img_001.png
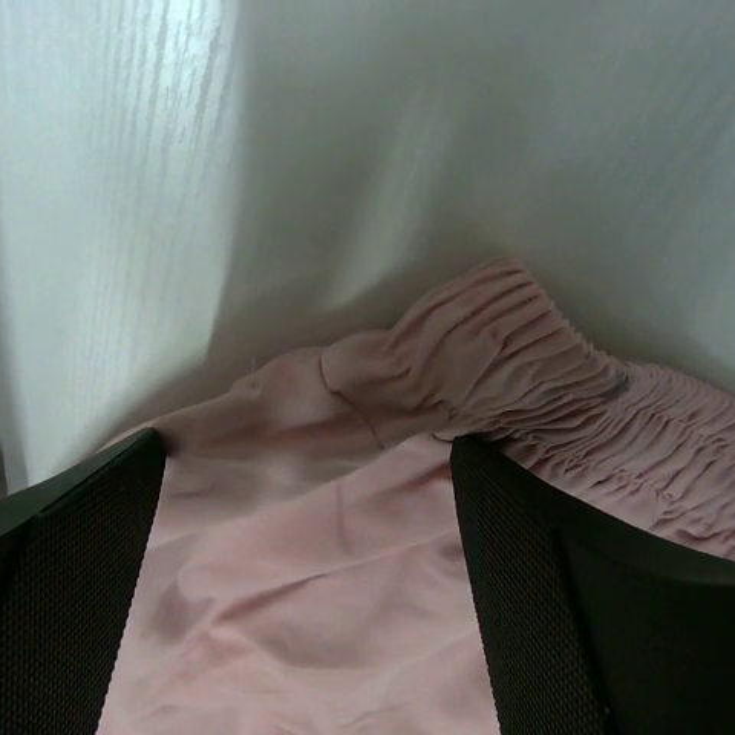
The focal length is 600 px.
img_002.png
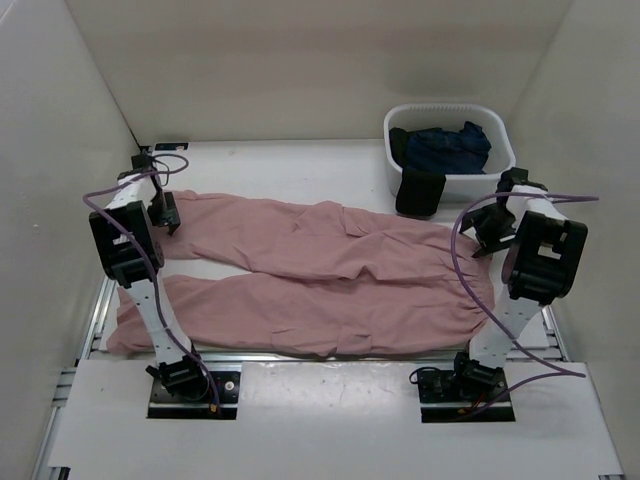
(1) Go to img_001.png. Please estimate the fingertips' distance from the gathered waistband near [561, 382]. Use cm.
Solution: roughly 6.1 cm
